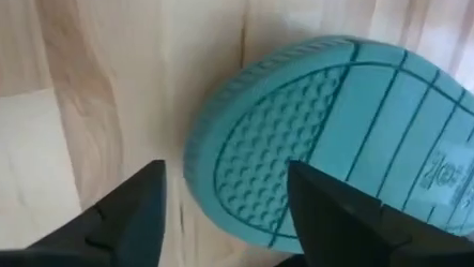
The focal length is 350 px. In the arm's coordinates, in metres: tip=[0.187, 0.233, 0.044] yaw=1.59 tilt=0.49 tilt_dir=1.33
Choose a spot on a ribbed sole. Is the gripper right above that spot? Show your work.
Ribbed sole: at (345, 138)
Spot straight below the gripper: (170, 107)
Offset right in the picture ≈ 0.071 m
Offset up in the picture ≈ -0.015 m
Picture right, in the arm's axes = (cos(yaw), sin(yaw)) = (cos(1.59), sin(1.59)) = (-0.019, 1.000)
Picture up, in the arm's axes = (-sin(yaw), cos(yaw)) = (-1.000, -0.019)
Move = offset right * picture right + offset up * picture up = 0.071 * (-0.019, 1.000) + (-0.015) * (-1.000, -0.019) = (0.014, 0.071) m
New position = tip + move = (0.187, 0.233) + (0.014, 0.071) = (0.201, 0.304) m
Distance to move = sqrt(0.014^2 + 0.071^2) = 0.072 m
Lined up (within 0.02 m)? 0.072 >= 0.02, so no
